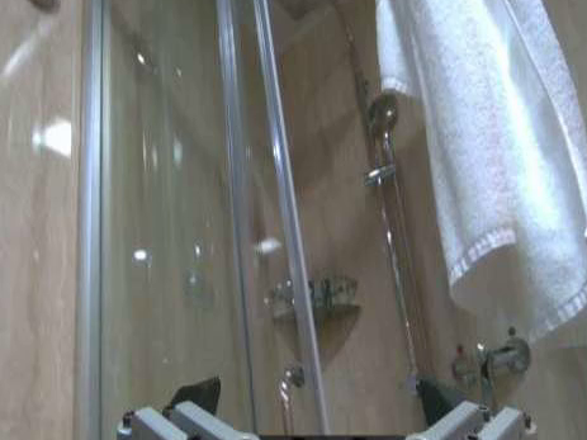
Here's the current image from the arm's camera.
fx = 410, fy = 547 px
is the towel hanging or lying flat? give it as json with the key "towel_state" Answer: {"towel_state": "hanging"}
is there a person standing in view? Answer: no, there's nobody in view.
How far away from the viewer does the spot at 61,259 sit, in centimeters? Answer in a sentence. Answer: The camera is separated from the spot at 61,259 by 78.1 centimetres.
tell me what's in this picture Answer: it's a tilted view up at a shower with glass panels, beige walls, chrome fittings and a pale cloth hanging on the right, with gripper fingers at the bottom edge.
